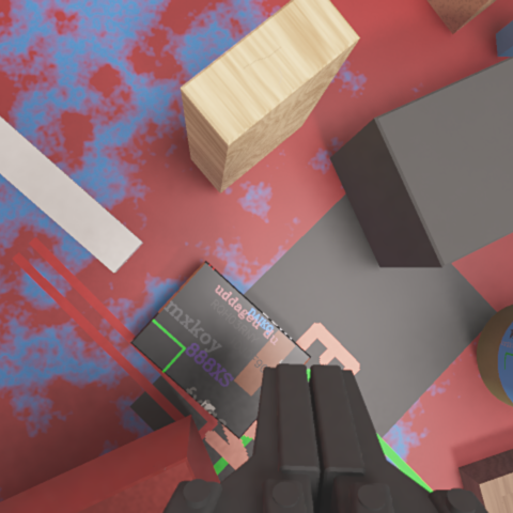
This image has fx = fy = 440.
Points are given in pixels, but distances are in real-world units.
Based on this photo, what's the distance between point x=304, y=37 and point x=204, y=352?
12 cm

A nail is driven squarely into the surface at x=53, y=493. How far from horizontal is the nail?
0 degrees

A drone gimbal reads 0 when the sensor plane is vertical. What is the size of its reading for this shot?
84 degrees

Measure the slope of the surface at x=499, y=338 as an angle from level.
89 degrees

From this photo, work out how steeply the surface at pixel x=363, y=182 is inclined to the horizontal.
90 degrees

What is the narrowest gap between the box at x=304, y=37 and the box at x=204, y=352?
3 cm

